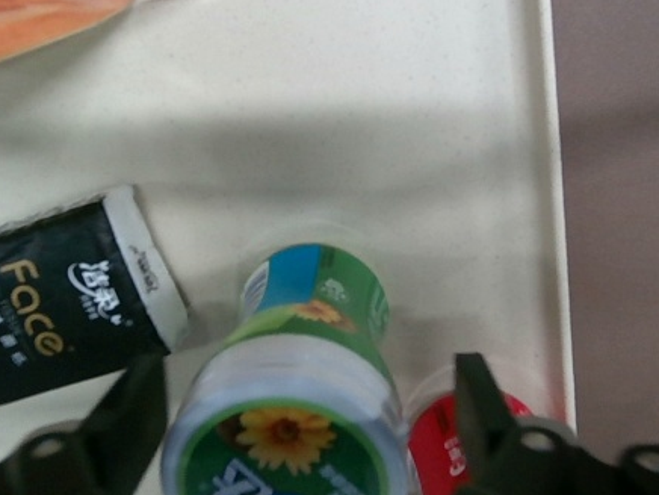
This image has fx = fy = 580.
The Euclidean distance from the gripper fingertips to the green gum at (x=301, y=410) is 3.3 cm.
